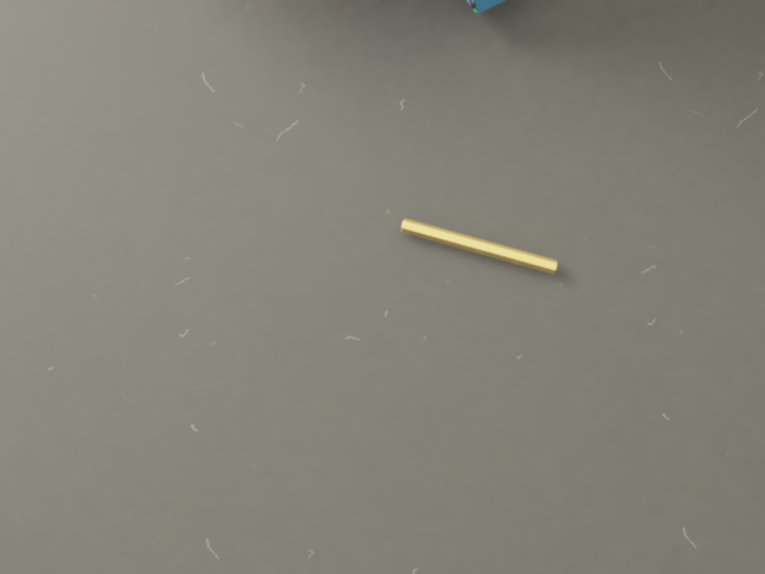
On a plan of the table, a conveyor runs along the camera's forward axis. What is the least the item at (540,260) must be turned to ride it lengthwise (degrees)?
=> 71
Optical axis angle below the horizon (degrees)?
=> 85
